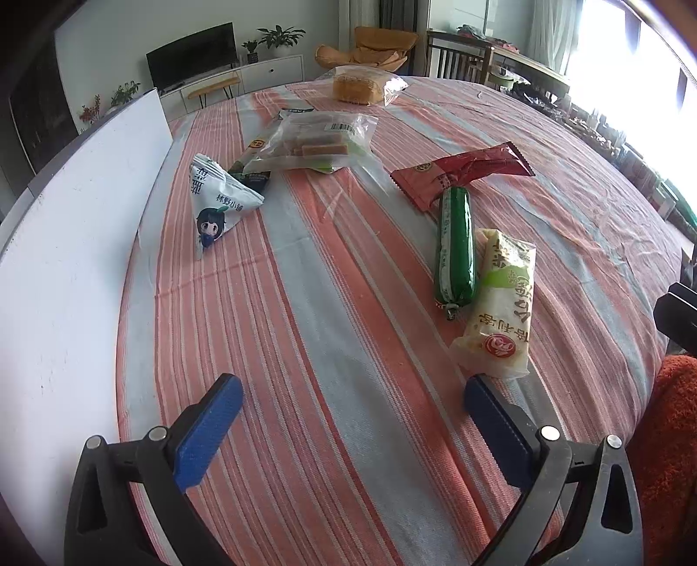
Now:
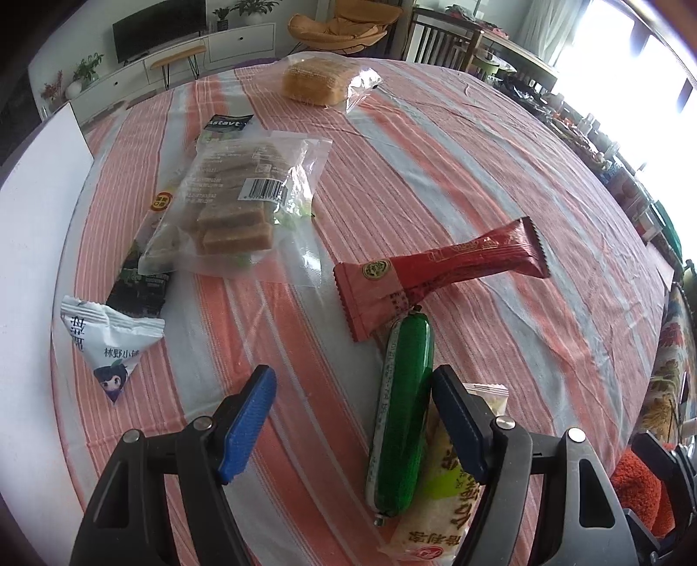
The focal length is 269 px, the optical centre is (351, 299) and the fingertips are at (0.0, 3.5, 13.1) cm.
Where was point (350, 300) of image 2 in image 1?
[407, 188]
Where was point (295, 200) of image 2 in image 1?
[360, 138]
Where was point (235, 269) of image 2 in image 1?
[319, 174]
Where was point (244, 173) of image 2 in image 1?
[324, 122]
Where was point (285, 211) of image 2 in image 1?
[355, 139]
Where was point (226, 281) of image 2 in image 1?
[311, 181]
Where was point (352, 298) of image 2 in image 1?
[409, 187]
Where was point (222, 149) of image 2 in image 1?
[303, 115]
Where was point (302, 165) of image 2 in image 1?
[360, 125]
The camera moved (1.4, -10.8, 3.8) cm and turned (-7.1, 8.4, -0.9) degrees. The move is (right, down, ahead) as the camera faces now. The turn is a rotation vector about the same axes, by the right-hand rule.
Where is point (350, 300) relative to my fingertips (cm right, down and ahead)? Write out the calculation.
Same point in image 1: (407, 188)
Lens distortion: too large to triangulate
Depth ≈ 13.6 cm
Right of the camera = (x − centre x) × depth / focal length = (350 − 351) × 13.6 / 269 = -0.1 cm
Down from the camera = (y − centre y) × depth / focal length = (300 − 299) × 13.6 / 269 = 0.1 cm
Offset = (right, down, depth) − fingertips = (-0.1, 0.1, 13.6) − (0.0, 3.5, 13.1) = (-0.1, -3.4, 0.5) cm
Would the fingertips close on that exact spot? no
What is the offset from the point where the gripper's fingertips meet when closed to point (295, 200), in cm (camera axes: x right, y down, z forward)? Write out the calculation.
Same point in image 1: (360, 138)
Lens distortion: too large to triangulate
Depth ≈ 14.6 cm
Right of the camera ≈ -3.3 cm
Down from the camera ≈ -5.7 cm
Offset = (right, down, depth) − fingertips = (-3.3, -5.7, 14.6) − (0.0, 3.5, 13.1) = (-3.3, -9.2, 1.5) cm
Would the fingertips close on that exact spot? no
